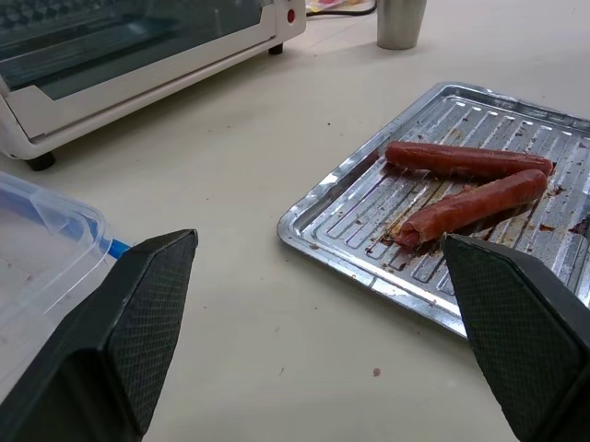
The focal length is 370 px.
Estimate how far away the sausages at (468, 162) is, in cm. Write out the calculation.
Real size ≈ 9.8 cm
Edge pixels: (384, 154), (551, 170)
Size in pixels = √((551 − 384)² + (170 − 154)²) = 168 px
Distance from the camera = focal length × real size ÷ size in pixels = 370 × 9.8 ÷ 168 = 21.6 cm
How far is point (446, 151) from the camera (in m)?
0.229
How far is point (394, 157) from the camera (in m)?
0.239
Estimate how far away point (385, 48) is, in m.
0.426
